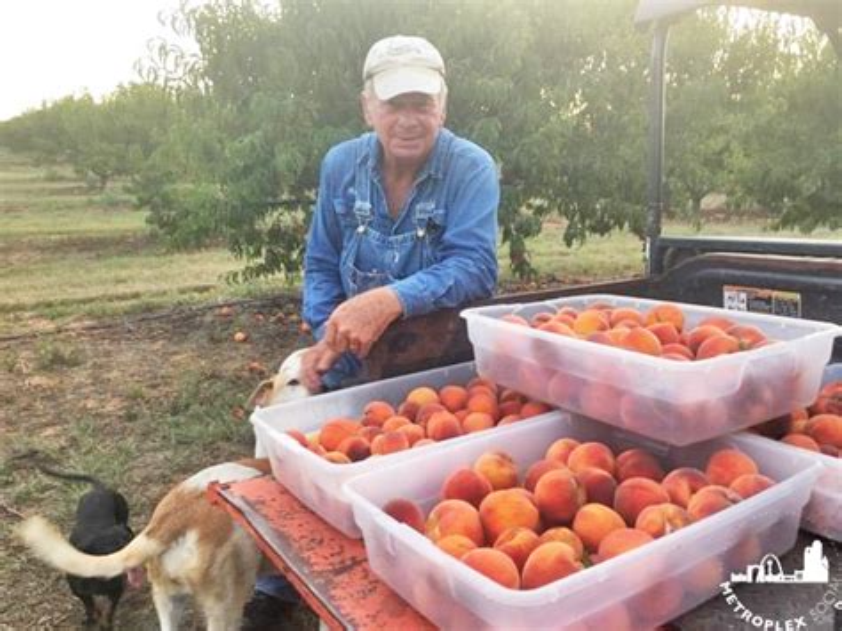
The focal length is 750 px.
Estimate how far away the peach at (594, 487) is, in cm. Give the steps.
Edges: (580, 484), (617, 484)
Physical size ~ 6.8 cm
Apparent size = 617 - 580 = 37 px
Distance from the camera = focal length * physical size / apparent size = 750 * 6.8 / 37 = 137.8 cm
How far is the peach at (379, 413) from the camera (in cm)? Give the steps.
Edges: (363, 413), (396, 413)
Physical size ~ 8.3 cm
Apparent size = 396 - 363 = 33 px
Distance from the camera = focal length * physical size / apparent size = 750 * 8.3 / 33 = 188.6 cm
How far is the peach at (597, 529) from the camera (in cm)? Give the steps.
Edges: (583, 546), (620, 515)
Physical size ~ 8.0 cm
Apparent size = sqrt((620 - 583)**2 + (546 - 515)**2) = 48 px
Distance from the camera = focal length * physical size / apparent size = 750 * 8.0 / 48 = 125.0 cm
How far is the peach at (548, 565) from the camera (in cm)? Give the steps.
Edges: (521, 585), (581, 560)
Physical size ~ 9.6 cm
Apparent size = sqrt((581 - 521)**2 + (585 - 560)**2) = 65 px
Distance from the camera = focal length * physical size / apparent size = 750 * 9.6 / 65 = 110.8 cm
